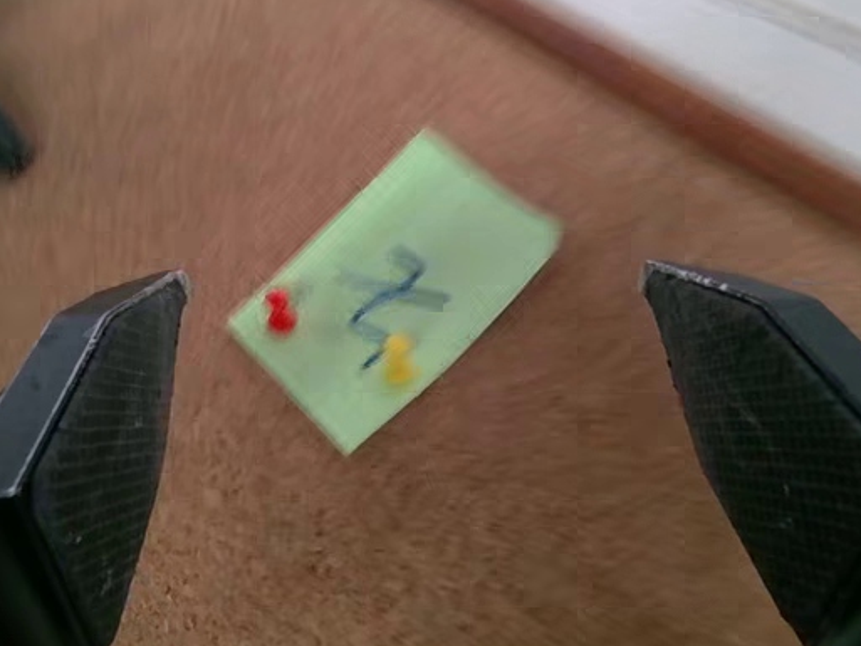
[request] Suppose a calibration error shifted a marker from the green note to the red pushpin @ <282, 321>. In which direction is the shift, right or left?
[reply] Left
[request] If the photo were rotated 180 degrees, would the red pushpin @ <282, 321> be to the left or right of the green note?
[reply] Right
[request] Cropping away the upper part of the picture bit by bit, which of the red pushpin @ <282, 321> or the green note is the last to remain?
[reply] The red pushpin
